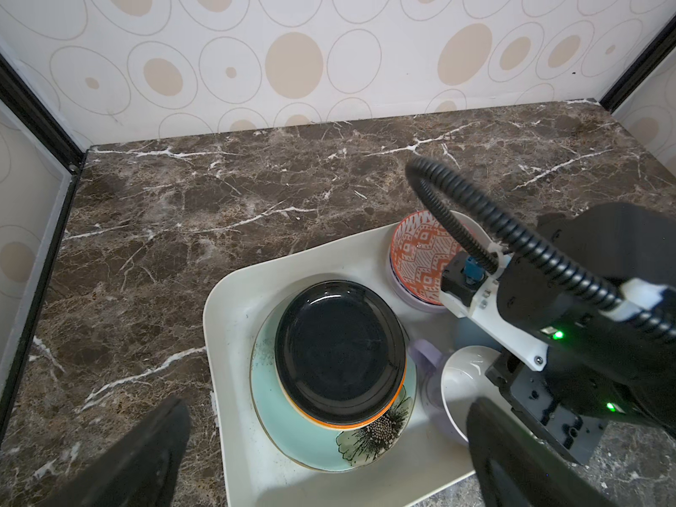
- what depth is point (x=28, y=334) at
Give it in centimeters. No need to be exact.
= 39
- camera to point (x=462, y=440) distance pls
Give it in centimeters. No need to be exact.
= 27
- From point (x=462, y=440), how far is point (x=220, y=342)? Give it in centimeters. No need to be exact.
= 28
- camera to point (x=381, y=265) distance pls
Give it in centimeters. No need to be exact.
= 43
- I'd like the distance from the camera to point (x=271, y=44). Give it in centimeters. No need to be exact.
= 47
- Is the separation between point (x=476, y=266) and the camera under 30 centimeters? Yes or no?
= Yes.
